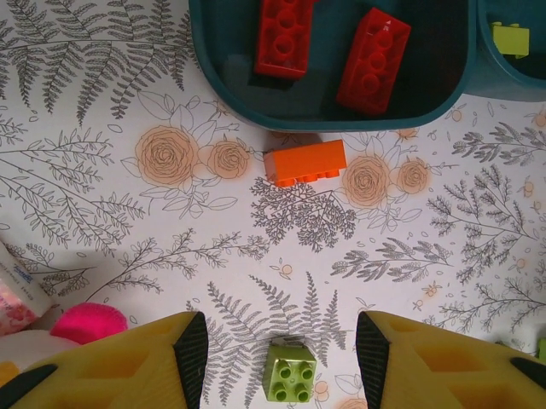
Q: Trimming a strip off just one side edge, which side, right or left, would you crop to cut out the small red lego seen at 381,36 but keep the green brick seen at 291,365?
a) right b) left
A: a
Q: After a horizontal flip of this photo, the gripper would be on which side of the small red lego seen at 381,36: right or left?
a) left b) right
A: b
Q: With y growing downward, would a filter keeping objects whose y is smaller than the y of the green brick seen at 291,365 keep the orange lego seen at 311,162?
a) yes b) no
A: a
